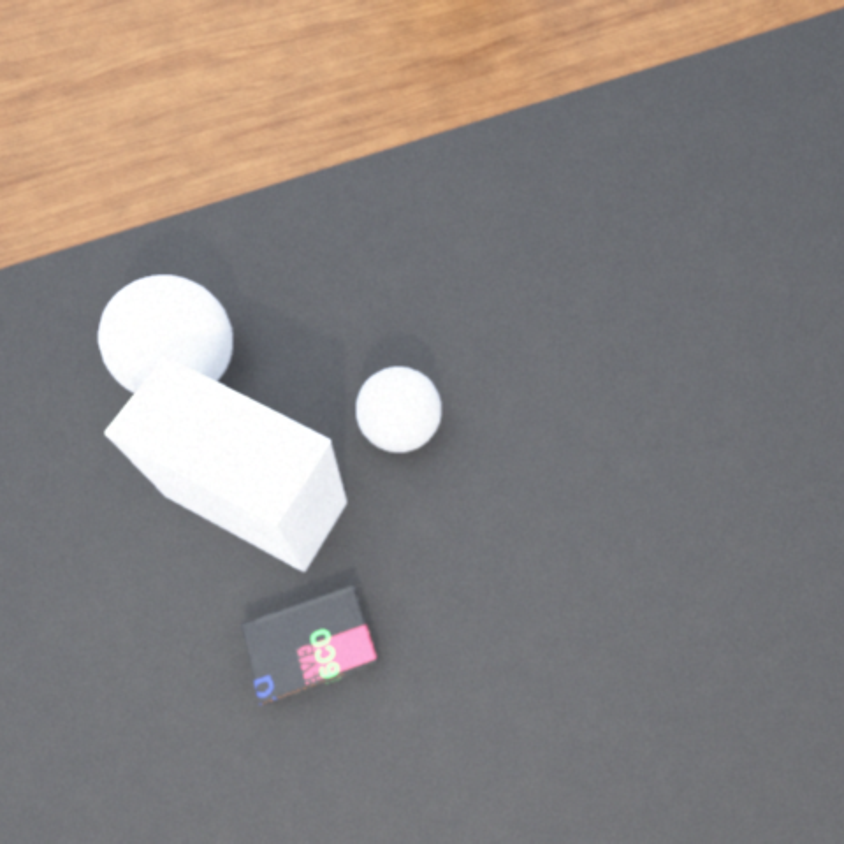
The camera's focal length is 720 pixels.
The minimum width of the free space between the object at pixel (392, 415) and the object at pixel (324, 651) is 6.3 centimetres.
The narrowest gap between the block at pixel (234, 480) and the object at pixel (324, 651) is 1.5 centimetres.
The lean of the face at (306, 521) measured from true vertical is 0 degrees.
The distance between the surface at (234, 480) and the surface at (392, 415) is 8.1 centimetres.
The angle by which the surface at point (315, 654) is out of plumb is 90 degrees.
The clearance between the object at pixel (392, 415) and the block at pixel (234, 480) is 2.6 centimetres.
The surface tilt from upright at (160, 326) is 67 degrees.
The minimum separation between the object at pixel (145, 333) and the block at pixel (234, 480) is 1.0 centimetres.
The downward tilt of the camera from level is 65 degrees.
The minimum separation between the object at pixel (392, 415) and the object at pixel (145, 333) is 6.6 centimetres.
